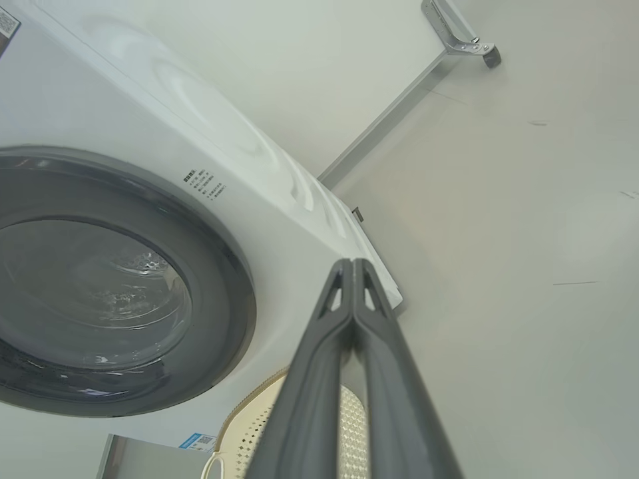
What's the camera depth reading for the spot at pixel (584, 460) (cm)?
31.6 centimeters

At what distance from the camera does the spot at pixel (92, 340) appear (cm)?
57.0 centimeters

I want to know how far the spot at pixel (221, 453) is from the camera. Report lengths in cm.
58.3 centimeters

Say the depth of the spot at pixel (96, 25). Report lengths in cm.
46.1 centimeters

